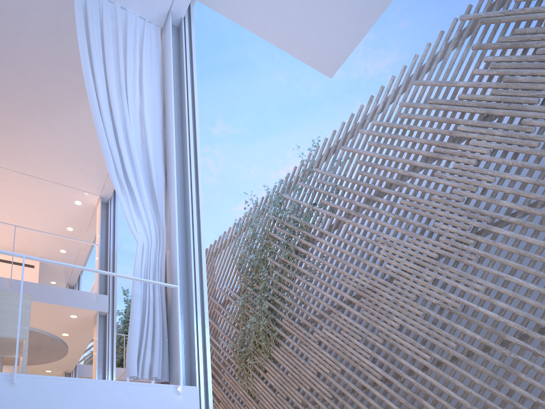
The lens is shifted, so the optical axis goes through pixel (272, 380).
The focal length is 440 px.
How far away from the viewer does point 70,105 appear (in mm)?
3185

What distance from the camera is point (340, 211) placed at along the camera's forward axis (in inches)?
156

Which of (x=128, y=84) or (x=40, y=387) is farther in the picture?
(x=128, y=84)

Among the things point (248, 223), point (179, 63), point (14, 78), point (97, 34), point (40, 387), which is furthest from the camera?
point (248, 223)

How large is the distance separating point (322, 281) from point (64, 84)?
2399 mm

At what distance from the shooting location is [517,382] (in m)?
2.63

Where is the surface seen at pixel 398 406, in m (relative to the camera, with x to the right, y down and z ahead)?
(0.94, 0.19, 3.27)

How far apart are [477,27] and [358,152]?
1107mm

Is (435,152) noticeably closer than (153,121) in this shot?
No

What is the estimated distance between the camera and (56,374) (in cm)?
537

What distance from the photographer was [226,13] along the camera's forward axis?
2.88m

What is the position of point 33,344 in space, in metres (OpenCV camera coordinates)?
(-1.22, -0.19, 2.23)

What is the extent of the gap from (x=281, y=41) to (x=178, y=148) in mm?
1372

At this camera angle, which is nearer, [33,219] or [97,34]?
[97,34]

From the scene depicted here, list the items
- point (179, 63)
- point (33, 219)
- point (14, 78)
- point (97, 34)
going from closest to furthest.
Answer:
point (97, 34) → point (179, 63) → point (14, 78) → point (33, 219)

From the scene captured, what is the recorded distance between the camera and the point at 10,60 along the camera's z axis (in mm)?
2844

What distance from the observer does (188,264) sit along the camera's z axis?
7.46ft

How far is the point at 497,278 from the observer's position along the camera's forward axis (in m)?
2.80

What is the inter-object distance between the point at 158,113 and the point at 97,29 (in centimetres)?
55

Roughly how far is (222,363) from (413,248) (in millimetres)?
2642

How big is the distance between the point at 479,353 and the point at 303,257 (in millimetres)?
2098

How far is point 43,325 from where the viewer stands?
13.1 feet

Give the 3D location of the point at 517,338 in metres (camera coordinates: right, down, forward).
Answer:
(1.49, -0.25, 2.67)
